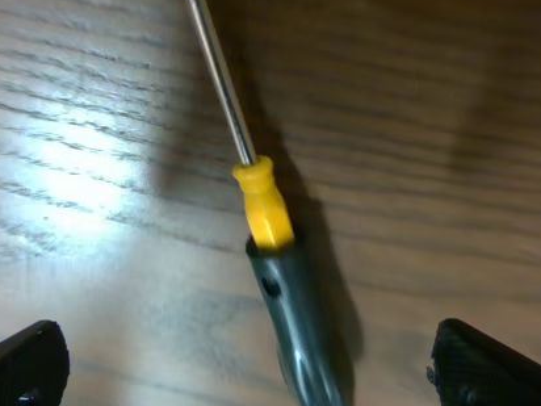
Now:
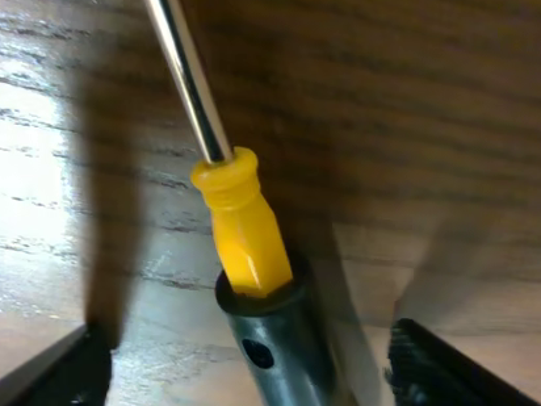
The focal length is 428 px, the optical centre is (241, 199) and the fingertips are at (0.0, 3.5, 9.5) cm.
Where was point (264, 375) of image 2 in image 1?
[274, 305]
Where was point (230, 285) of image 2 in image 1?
[254, 242]
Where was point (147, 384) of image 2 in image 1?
[194, 326]
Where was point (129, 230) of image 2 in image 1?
[190, 210]
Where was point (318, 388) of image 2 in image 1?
[312, 316]
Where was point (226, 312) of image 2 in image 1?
[250, 258]
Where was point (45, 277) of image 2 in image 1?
[133, 242]
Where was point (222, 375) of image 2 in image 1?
[248, 320]
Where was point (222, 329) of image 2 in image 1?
[249, 281]
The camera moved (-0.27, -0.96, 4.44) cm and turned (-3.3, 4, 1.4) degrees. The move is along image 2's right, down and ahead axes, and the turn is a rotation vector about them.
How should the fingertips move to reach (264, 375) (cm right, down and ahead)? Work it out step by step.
In image 1: (274, 305)
Lens distortion: small
With the camera's turn undone = (274, 305) rotated by (3.3, -4, -1.4) degrees = (246, 278)
Shift in y = 278 − 375 = -97 px
Pixels from centre = 278 − 199 = 79 px
Depth = (focal length × move down − pixels from centre × move ahead) ÷ shift = (428 × (-0.96) − 79 × 4.44) ÷ (-97) = (-410.88 − 350.76) ÷ (-97) = -761.64 ÷ (-97) = 7.9 cm
Right of the camera = (x − centre x) × depth ÷ focal length = (264 − 241) × 7.9 ÷ 428 = 0.4 cm
Down from the camera = (y − centre y) × depth ÷ focal length = (375 − 199) × 7.9 ÷ 428 = 3.2 cm
From the fingertips = (right, down, depth) − fingertips = (0.4, 3.2, 7.9) − (0.0, 3.5, 9.5) = (0.4, -0.3, -1.6) cm
Between the fingers? yes
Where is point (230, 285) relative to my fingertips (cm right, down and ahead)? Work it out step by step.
In image 1: (254, 242)
Lens distortion: small
With the camera's turn undone = (254, 242) rotated by (3.3, -4, -1.4) degrees = (225, 217)
Shift in y = 217 − 285 = -68 px
Pixels from centre = 217 − 199 = 18 px
Depth = (focal length × move down − pixels from centre × move ahead) ÷ shift = (428 × (-0.96) − 18 × 4.44) ÷ (-68) = (-410.88 − 79.92) ÷ (-68) = -490.8 ÷ (-68) = 7.2 cm
Right of the camera = (x − centre x) × depth ÷ focal length = (230 − 241) × 7.2 ÷ 428 = -0.2 cm
Down from the camera = (y − centre y) × depth ÷ focal length = (285 − 199) × 7.2 ÷ 428 = 1.4 cm
From the fingertips = (right, down, depth) − fingertips = (-0.2, 1.4, 7.2) − (0.0, 3.5, 9.5) = (-0.2, -2.1, -2.3) cm
Between the fingers? no
